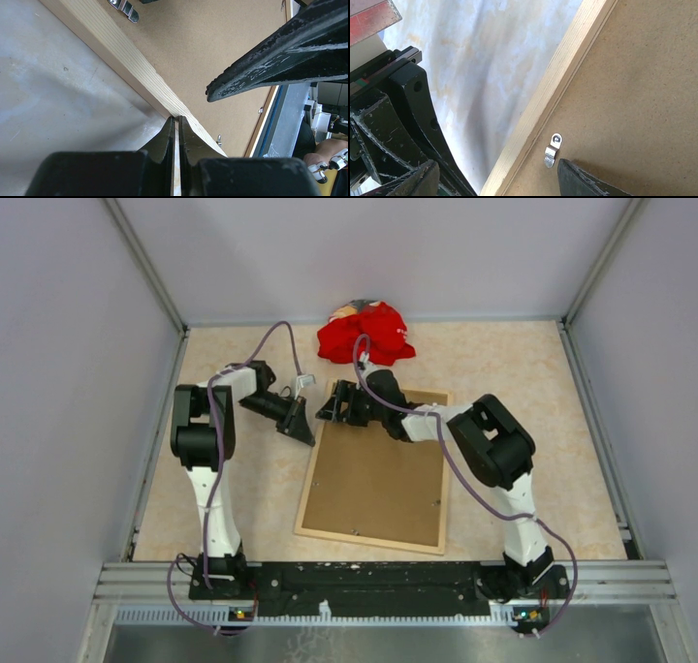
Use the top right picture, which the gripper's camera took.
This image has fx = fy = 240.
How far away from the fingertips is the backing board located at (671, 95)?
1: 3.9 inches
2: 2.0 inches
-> 1: 3.9 inches
